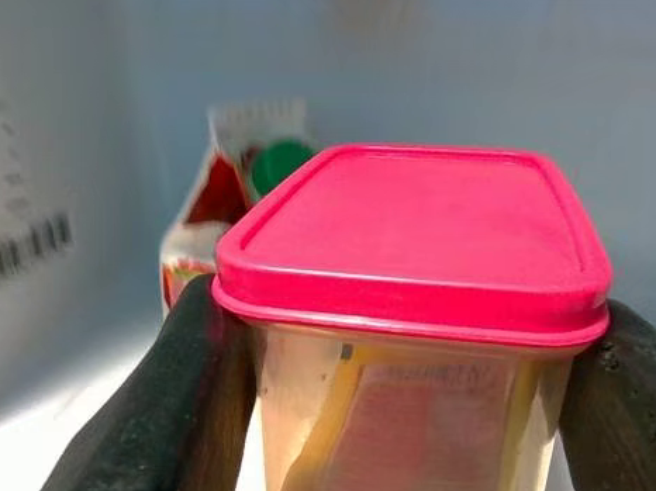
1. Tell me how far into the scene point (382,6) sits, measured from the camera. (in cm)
The depth of point (382,6) is 26.0 cm.
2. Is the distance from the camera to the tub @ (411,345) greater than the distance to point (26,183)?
no
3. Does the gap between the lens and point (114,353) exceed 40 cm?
no
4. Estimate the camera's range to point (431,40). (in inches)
Seen from the camera, point (431,40) lies at a depth of 10.2 in.
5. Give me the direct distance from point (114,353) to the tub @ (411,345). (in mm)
The estimated distance from the tub @ (411,345) to point (114,353) is 238 mm.
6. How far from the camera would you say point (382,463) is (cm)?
In this image, the depth of point (382,463) is roughly 9.7 cm.
